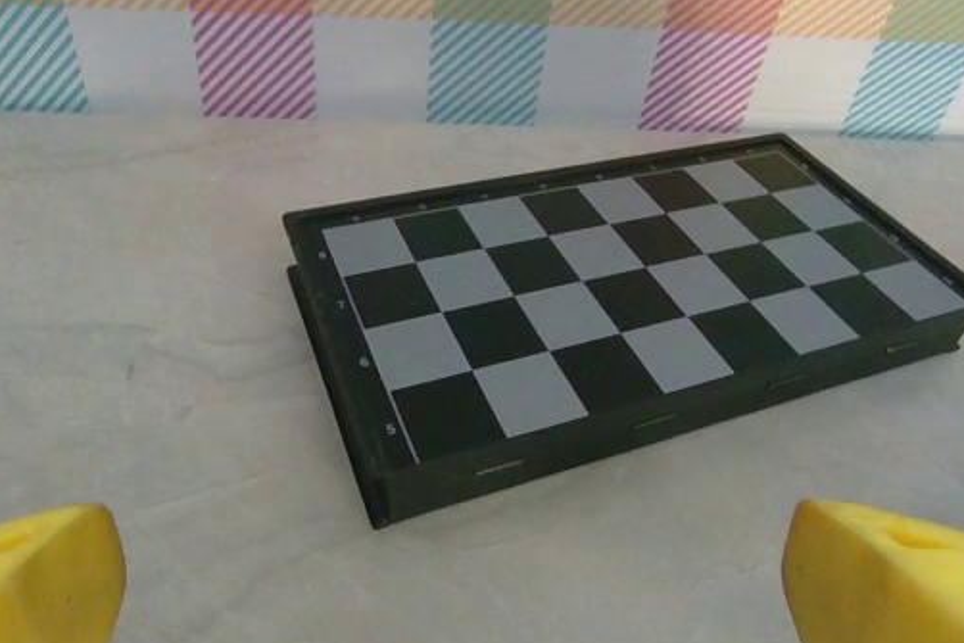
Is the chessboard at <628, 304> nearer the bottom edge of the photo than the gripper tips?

no

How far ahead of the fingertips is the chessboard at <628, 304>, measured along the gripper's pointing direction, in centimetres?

27.2

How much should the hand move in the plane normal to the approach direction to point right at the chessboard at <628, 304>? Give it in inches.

right 3.7, down 4.7

